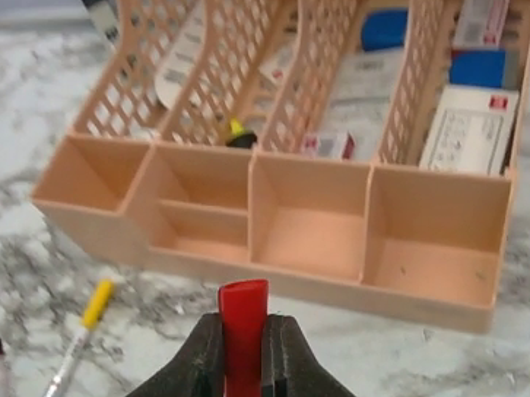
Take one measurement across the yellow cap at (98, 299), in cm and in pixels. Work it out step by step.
Physical size ≈ 4.0 cm
Endpoints: (86, 326), (108, 280)
Apparent size = √((108 - 86)² + (326 - 280)²) = 51 px
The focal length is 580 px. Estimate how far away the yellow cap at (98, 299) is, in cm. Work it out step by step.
Distance from the camera = focal length · physical size / apparent size = 580 · 4.0 / 51 = 45.5 cm
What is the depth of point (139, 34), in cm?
49.8
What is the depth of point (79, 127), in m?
0.444
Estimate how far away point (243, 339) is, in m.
0.141
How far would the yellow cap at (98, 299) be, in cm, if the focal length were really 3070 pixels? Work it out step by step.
Distance from the camera = focal length · physical size / apparent size = 3070 · 4.0 / 51 = 240.8 cm
